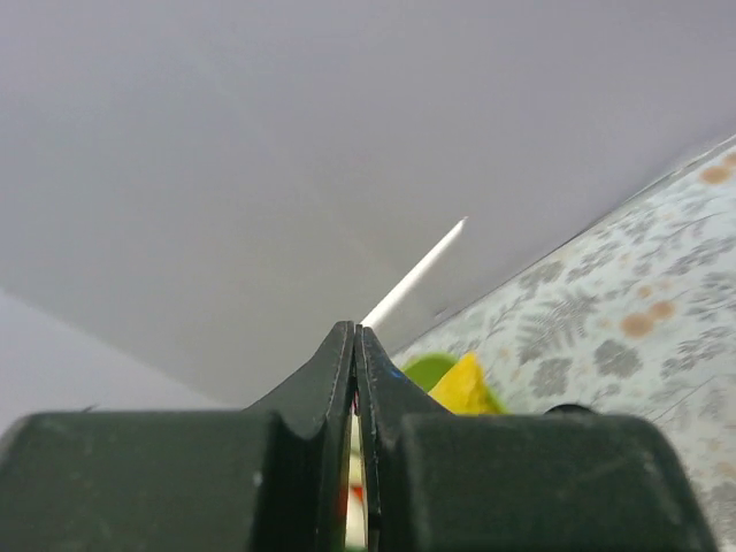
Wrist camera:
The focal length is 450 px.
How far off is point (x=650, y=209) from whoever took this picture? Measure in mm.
~734 mm
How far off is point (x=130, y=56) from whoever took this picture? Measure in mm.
~467 mm
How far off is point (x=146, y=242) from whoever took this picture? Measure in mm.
~593 mm
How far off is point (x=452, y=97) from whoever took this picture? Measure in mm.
~581 mm
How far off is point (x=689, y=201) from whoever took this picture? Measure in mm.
~707 mm
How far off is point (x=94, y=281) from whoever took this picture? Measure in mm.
~607 mm
